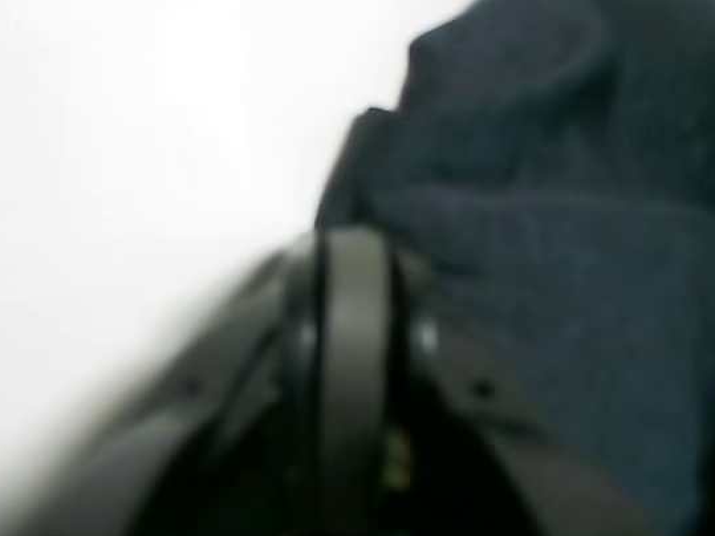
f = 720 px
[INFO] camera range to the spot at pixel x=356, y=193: 4.8 in
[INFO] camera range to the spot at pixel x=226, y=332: 3.9 in
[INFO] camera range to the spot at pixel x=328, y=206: 4.7 in
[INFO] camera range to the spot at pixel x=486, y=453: 3.1 in
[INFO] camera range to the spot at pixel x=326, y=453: 3.9 in
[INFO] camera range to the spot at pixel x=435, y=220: 5.0 in
